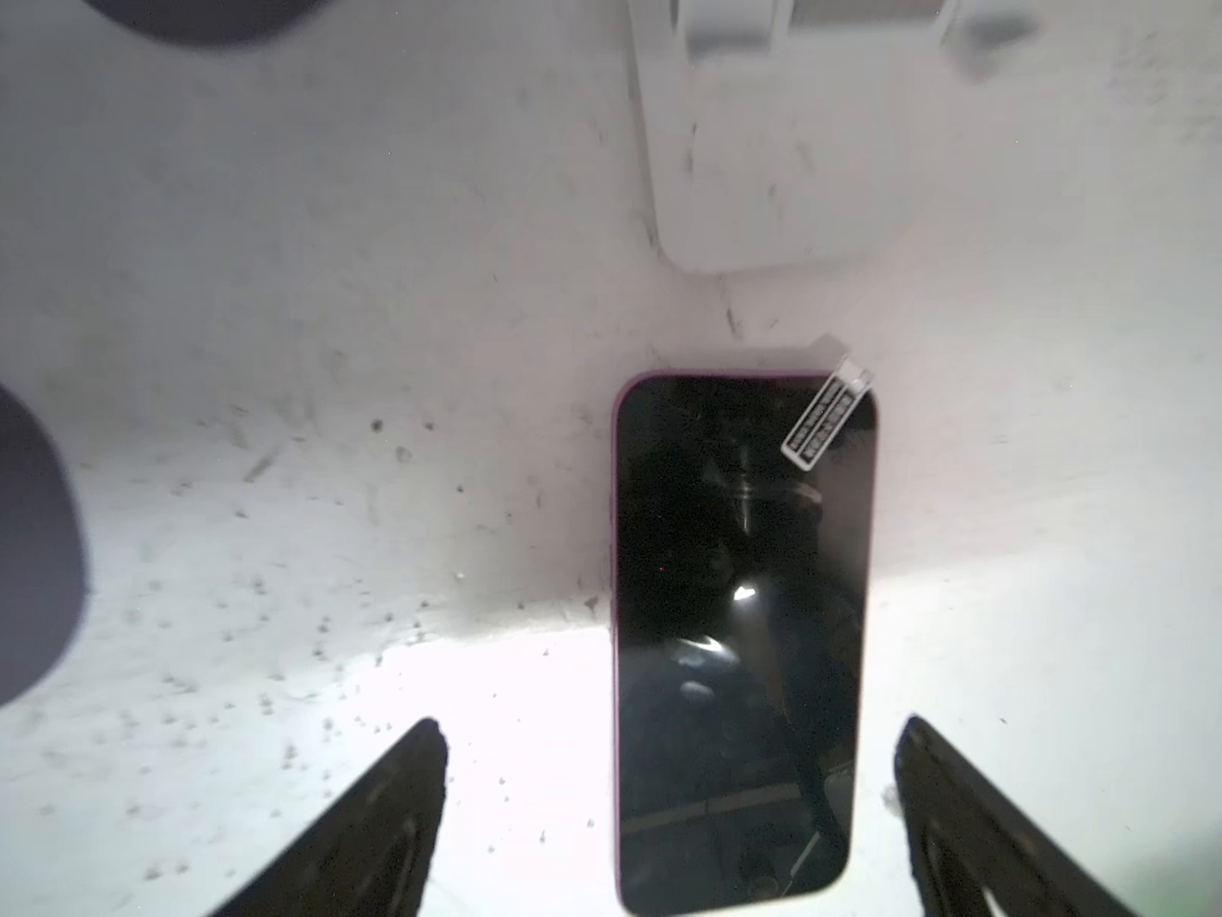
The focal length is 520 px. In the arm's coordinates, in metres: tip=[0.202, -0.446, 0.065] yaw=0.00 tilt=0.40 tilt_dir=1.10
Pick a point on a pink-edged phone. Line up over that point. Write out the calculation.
Pink-edged phone: at (737, 635)
Spot straight below the gripper: (631, 636)
Offset right in the picture ~ 0.029 m
Offset up in the picture ~ -0.002 m
Picture right, in the arm's axes = (cos(yaw), sin(yaw)) = (cos(0.00), sin(0.00)) = (1.000, 0.000)
Picture up, in the arm's axes = (-sin(yaw), cos(yaw)) = (0.000, 1.000)
Move = offset right * picture right + offset up * picture up = 0.029 * (1.000, 0.000) + (-0.002) * (0.000, 1.000) = (0.029, -0.002) m
Goal = tip + move = (0.202, -0.446) + (0.029, -0.002) = (0.231, -0.448) m
Length of the move = sqrt(0.029**2 + (-0.002)**2) = 0.029 m
Lined up already (within 0.02 m)? 0.029 >= 0.02, so no
